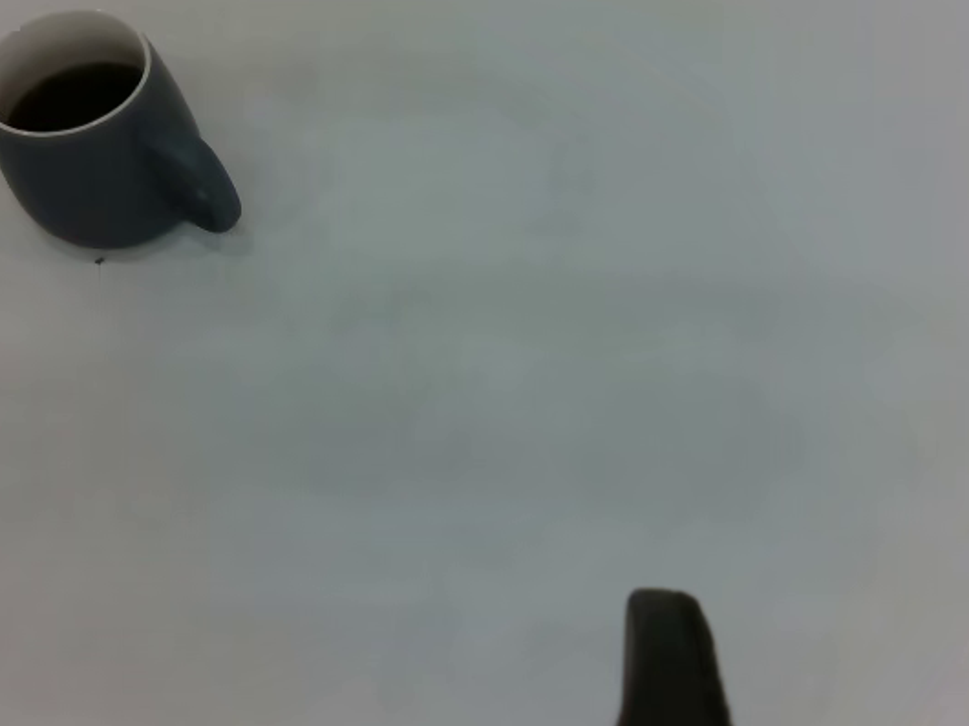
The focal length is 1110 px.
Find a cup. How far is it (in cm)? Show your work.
Location: (86, 134)
Endpoints: (14, 192), (182, 95)
Apparent span = √((182 − 14)² + (192 − 95)²) = 194 px
Real span ≈ 9.4 cm
Depth = focal length × real span ÷ apparent span = 1110 × 9.4 ÷ 194 = 53.8 cm
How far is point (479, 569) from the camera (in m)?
0.49
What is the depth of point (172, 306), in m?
0.55
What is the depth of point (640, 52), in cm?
63.4
